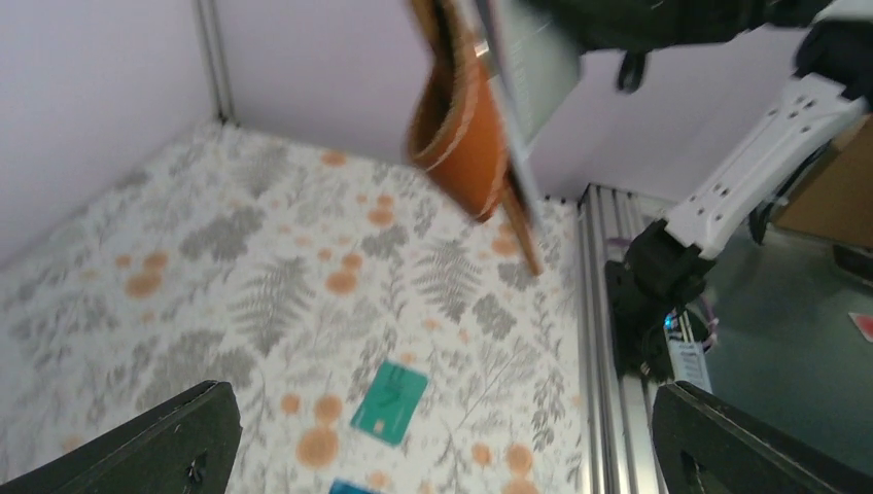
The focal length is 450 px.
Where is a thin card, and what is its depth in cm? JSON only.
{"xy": [383, 416], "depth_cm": 46.4}
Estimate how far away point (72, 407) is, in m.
0.428
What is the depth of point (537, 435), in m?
0.473
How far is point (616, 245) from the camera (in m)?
0.721
